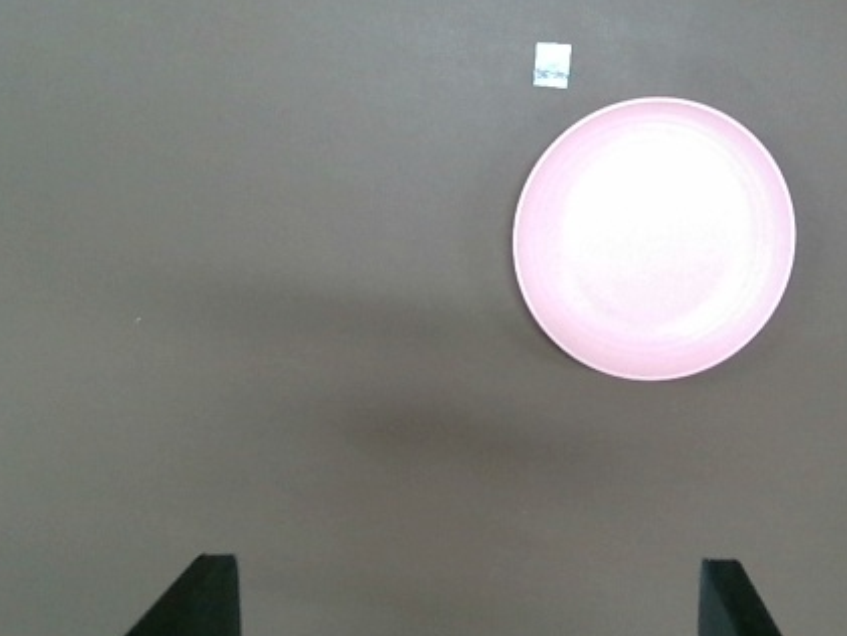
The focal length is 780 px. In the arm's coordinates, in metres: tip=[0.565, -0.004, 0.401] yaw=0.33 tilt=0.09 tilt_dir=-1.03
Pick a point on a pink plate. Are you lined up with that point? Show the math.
Pink plate: pixel (656, 226)
Where the gripper would land: (495, 266)
Gap right in the picture: about 0.117 m
Gap up in the picture: about 0.026 m
Picture right, in the arm's axes = (cos(yaw), sin(yaw)) = (cos(0.33), sin(0.33)) = (0.946, 0.324)
Picture up, in the arm's axes = (-sin(yaw), cos(yaw)) = (-0.324, 0.946)
Move = gap right * picture right + gap up * picture up = 0.117 * (0.946, 0.324) + 0.026 * (-0.324, 0.946) = (0.102, 0.063) m
Target = tip + move = (0.565, -0.004) + (0.102, 0.063) = (0.667, 0.059) m
Length of the move = sqrt(0.102^2 + 0.063^2) = 0.120 m
Lined up (within 0.02 m)? 0.120 >= 0.02, so no
